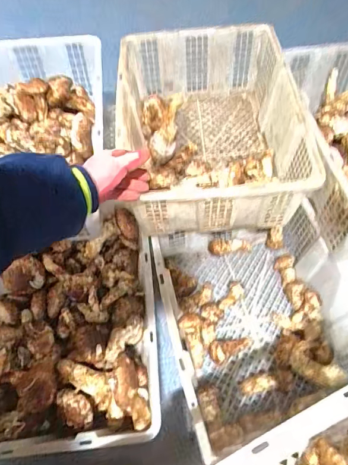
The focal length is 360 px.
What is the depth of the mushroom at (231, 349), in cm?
74.4
